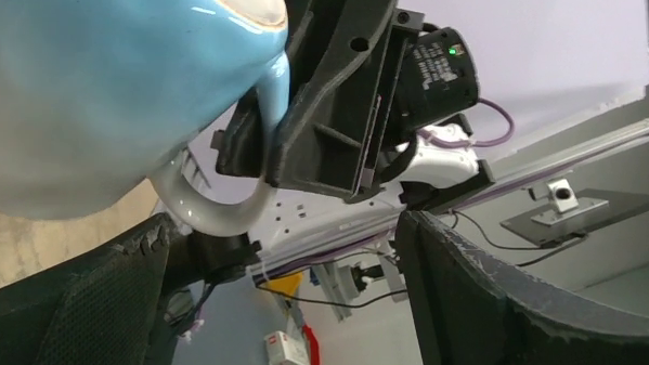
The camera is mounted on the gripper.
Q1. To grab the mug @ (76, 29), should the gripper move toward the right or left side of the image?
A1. left

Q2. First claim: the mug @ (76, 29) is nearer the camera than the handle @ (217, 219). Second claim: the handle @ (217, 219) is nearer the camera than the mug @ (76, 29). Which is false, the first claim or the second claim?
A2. the second claim

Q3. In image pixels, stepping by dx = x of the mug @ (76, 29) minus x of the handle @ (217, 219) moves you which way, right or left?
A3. left

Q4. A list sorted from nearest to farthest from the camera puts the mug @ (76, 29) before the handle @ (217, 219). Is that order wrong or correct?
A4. correct

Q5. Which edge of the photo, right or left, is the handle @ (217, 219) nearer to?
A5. left

